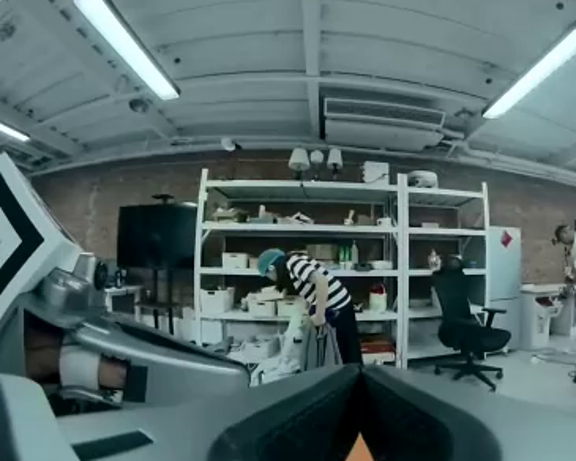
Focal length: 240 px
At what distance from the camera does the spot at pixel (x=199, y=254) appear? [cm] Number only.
241
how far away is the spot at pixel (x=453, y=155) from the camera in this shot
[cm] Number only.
257
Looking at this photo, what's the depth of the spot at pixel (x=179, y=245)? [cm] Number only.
272
